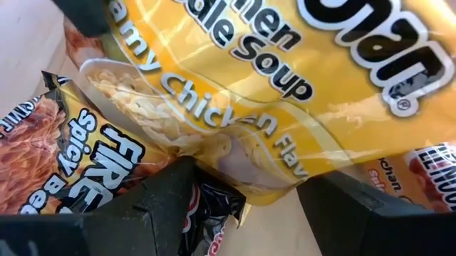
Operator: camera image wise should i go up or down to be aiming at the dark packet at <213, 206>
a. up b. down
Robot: b
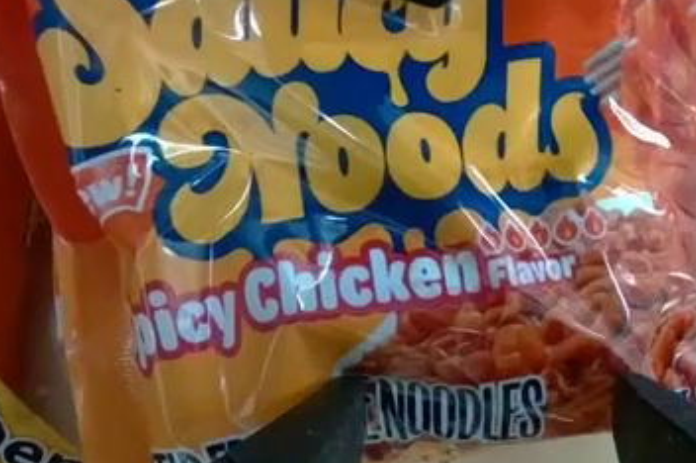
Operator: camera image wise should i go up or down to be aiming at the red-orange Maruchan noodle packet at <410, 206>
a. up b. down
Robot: a
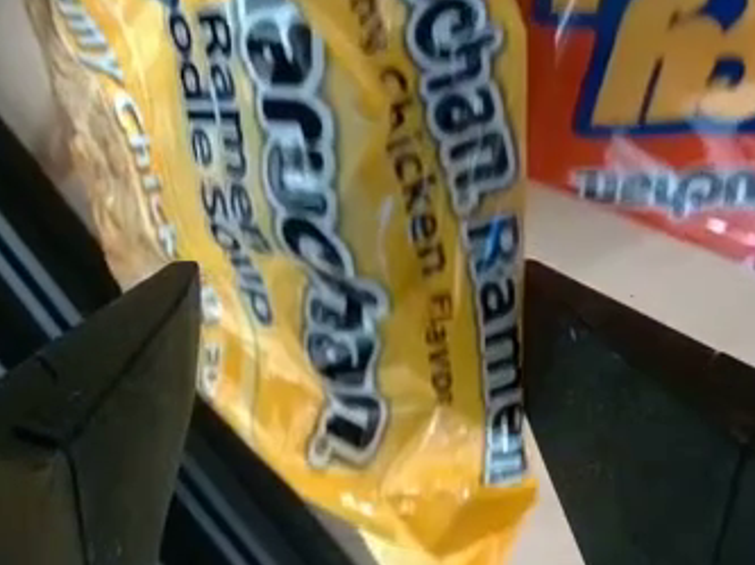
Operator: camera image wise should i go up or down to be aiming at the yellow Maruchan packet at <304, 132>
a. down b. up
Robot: b
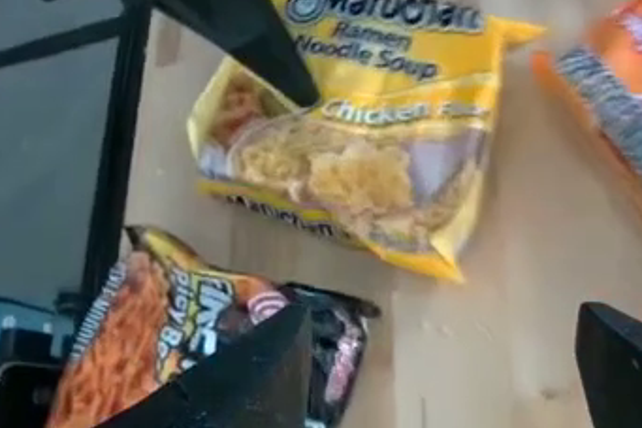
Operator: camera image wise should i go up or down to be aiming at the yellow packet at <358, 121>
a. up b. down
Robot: a
